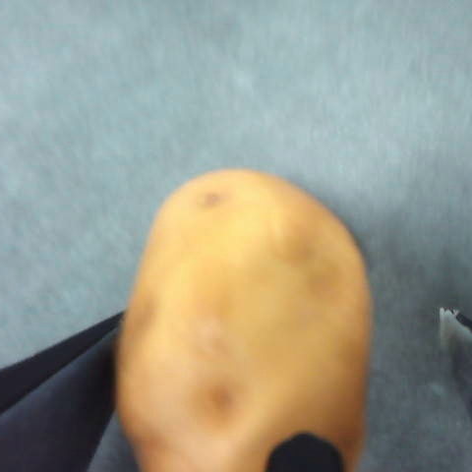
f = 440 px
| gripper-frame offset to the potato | 1.1 cm left, 2.5 cm up, 3.8 cm back |
